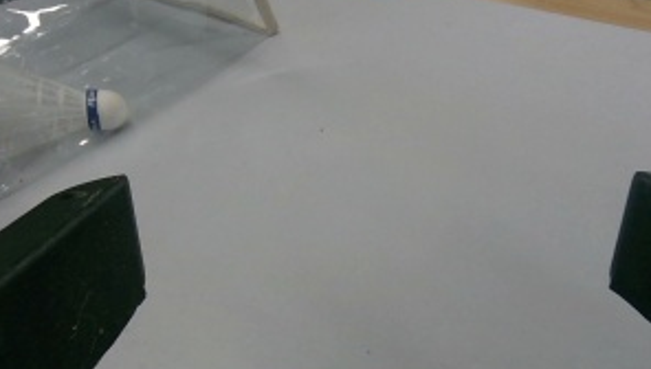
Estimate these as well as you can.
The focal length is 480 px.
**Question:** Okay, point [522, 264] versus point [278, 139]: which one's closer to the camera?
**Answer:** Point [522, 264], it seems.

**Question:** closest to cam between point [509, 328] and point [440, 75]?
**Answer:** The closer one is point [509, 328].

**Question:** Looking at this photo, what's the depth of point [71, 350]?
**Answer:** About 69 millimetres.

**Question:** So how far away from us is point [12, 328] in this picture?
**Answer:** The depth is 59 millimetres.

